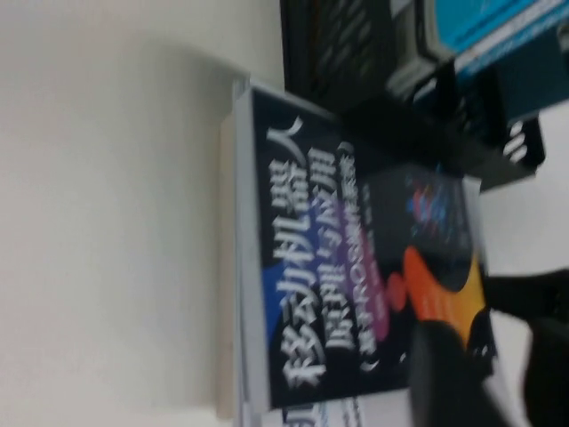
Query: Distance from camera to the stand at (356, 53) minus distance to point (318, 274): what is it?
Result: Roughly 0.058 meters farther from the camera.
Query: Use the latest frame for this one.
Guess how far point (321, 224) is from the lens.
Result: 0.347 meters.
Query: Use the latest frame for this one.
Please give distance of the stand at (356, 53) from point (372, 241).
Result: Approximately 0.136 meters.
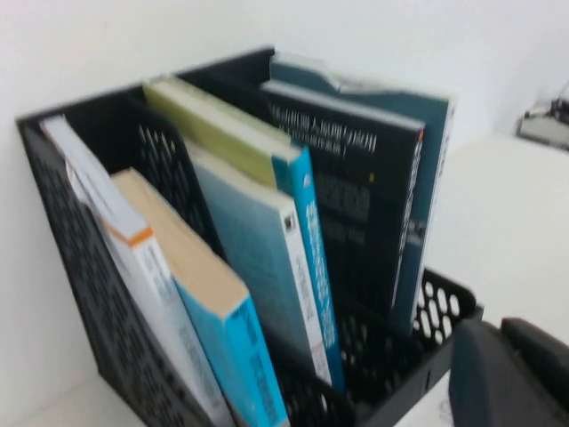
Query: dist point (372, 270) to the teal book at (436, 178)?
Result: Somewhere around 0.118 meters.
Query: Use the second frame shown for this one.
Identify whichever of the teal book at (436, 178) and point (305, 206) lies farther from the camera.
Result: That would be the teal book at (436, 178).
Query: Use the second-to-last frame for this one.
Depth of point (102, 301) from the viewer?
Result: About 0.288 meters.
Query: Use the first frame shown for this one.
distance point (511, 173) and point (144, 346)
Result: I'd say 0.405 meters.
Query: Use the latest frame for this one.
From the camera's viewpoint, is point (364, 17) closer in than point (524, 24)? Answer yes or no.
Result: Yes.
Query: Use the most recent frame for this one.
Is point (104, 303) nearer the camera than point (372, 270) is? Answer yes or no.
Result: Yes.
